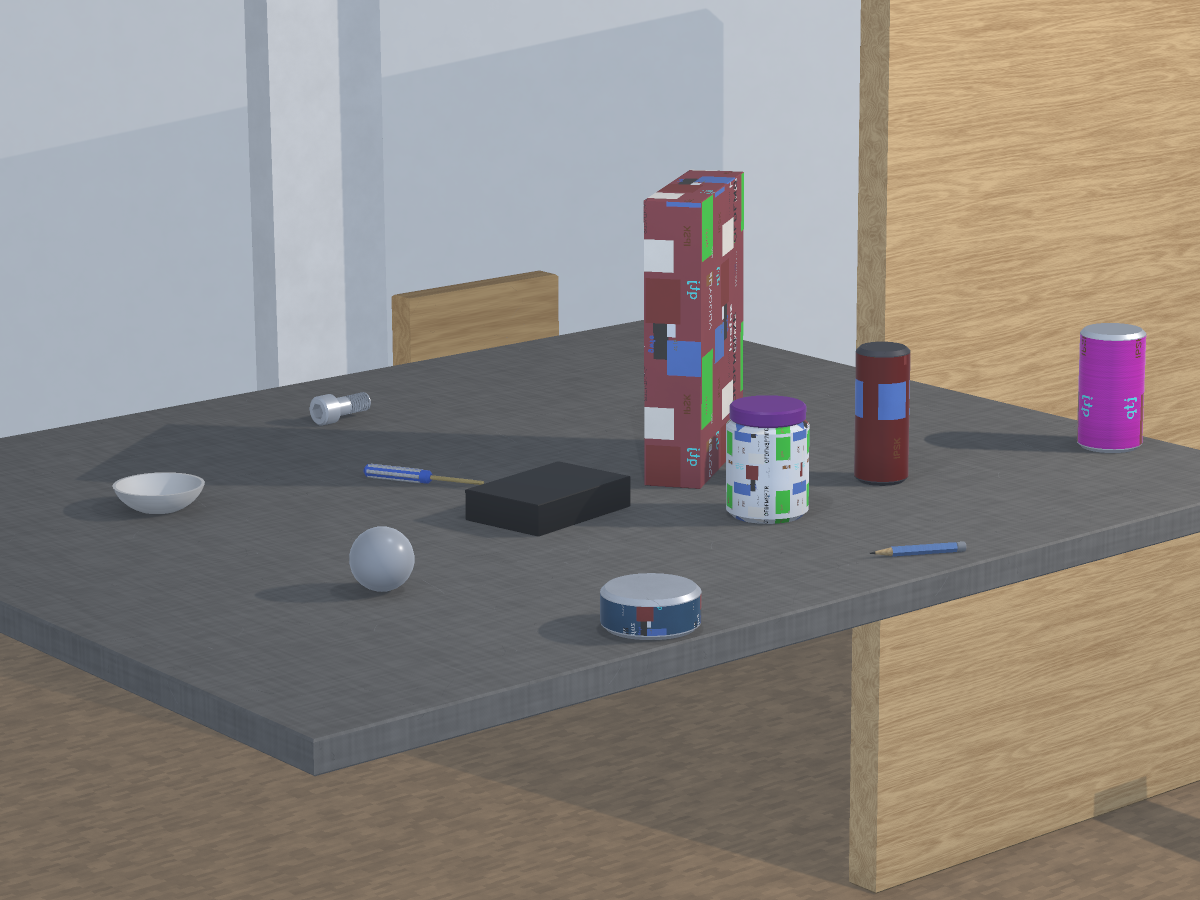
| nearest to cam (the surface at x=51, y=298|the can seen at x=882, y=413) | The can seen at x=882, y=413 |
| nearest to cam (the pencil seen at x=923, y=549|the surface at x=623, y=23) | The pencil seen at x=923, y=549 |
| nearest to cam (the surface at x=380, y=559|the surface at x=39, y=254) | The surface at x=380, y=559 |
